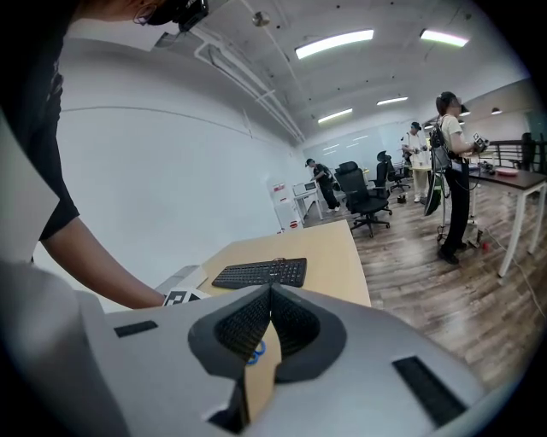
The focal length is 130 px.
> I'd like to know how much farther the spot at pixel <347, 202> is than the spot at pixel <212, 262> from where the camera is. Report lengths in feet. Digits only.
3.3
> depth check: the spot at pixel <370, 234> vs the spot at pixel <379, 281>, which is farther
spot at pixel <370, 234>
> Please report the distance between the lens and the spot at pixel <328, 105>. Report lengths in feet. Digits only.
11.1
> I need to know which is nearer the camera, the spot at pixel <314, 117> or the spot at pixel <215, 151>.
spot at pixel <215, 151>
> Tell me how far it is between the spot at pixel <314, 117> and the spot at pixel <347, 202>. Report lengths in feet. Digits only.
10.4
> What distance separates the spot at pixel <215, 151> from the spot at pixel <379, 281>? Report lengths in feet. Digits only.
6.8
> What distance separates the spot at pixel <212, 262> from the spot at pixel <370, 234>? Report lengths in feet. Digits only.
6.6
